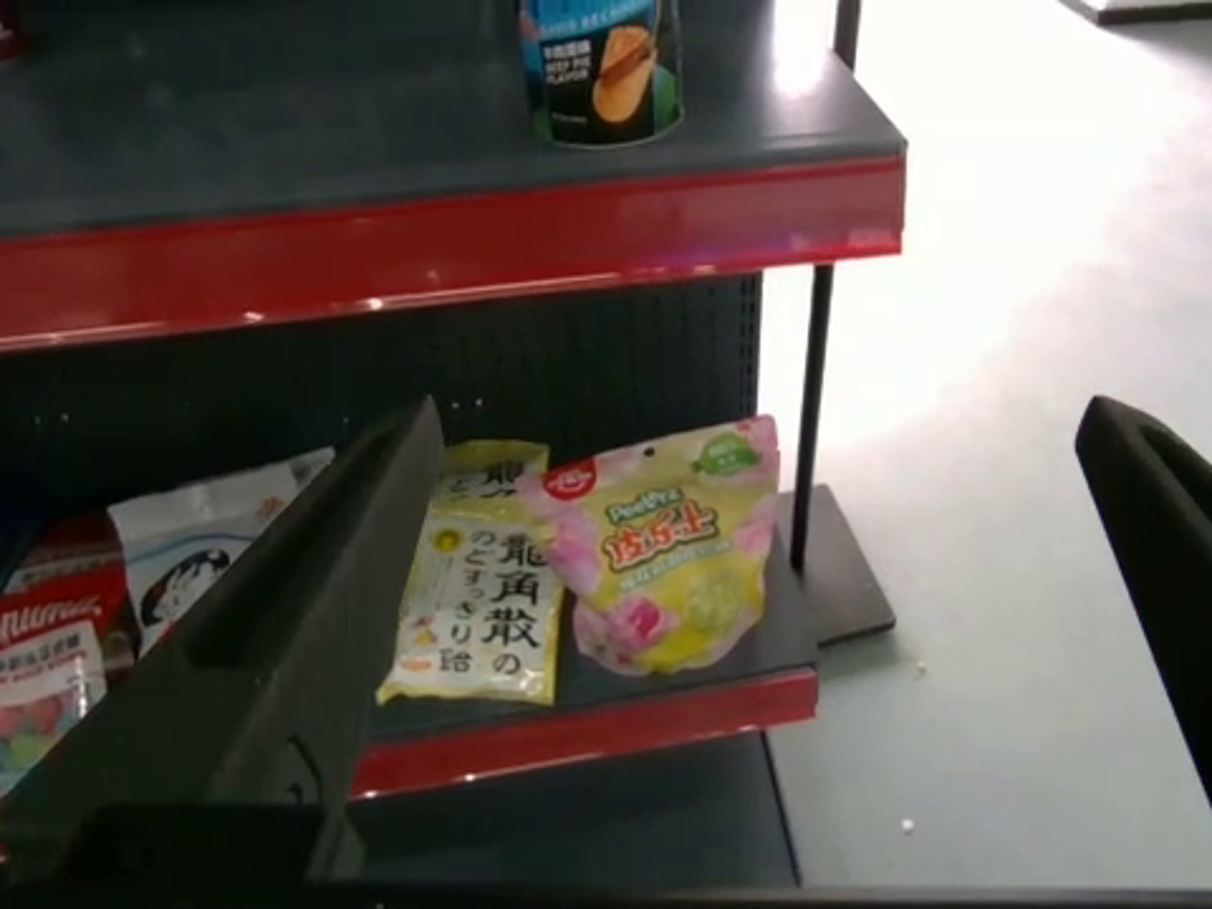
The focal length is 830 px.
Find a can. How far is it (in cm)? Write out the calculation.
Location: (602, 51)
Opposite edges: (526, 73), (680, 73)
Apparent size = 680 − 526 = 154 px
Actual size ≈ 6.1 cm
Distance from the camera = focal length × actual size / apparent size = 830 × 6.1 / 154 = 32.9 cm
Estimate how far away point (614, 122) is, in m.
0.33
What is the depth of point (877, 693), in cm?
118.1
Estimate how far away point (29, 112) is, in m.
0.39
